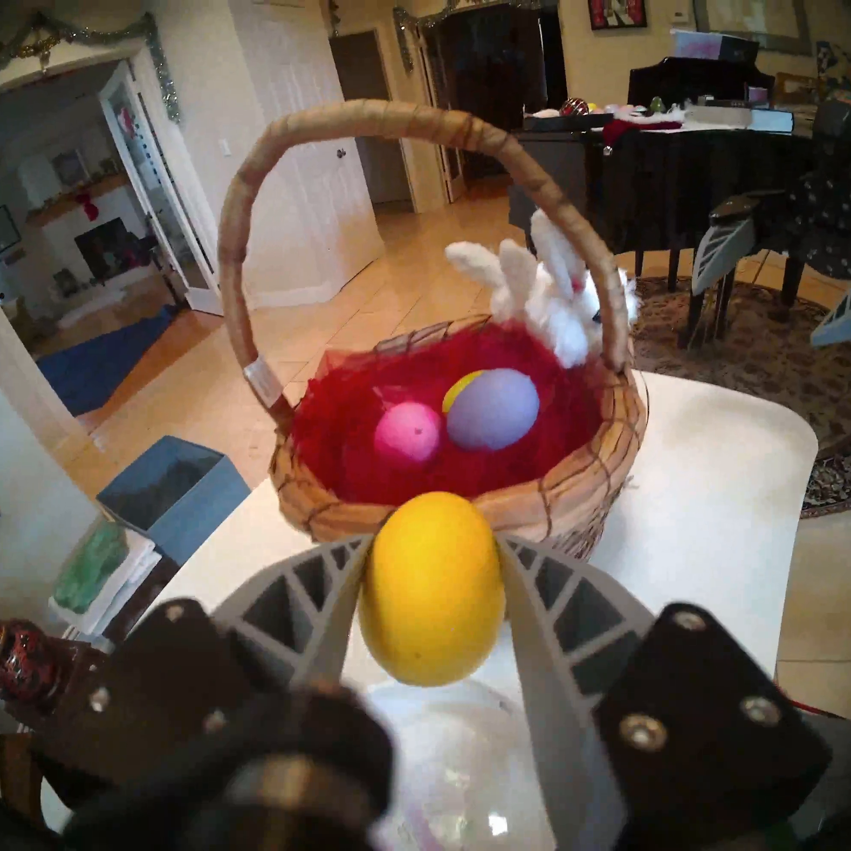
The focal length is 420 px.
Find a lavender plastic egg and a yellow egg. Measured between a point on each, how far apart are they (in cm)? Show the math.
Lavender plastic egg: pixel (494, 412), depth: about 21.2 cm
Yellow egg: pixel (433, 589), depth: about 11.3 cm
Offset across the image: about 6.0 cm
Depth offset = 21.2 - 11.3 = 9.9 cm
Distance = sqrt(offset across the image^2 + depth offset^2) = sqrt(6.0^2 + 9.9^2) = 11.6 cm
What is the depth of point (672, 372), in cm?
163.4
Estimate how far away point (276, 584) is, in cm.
9.1
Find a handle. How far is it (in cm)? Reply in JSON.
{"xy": [345, 119], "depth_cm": 16.1}
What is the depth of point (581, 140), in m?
0.974
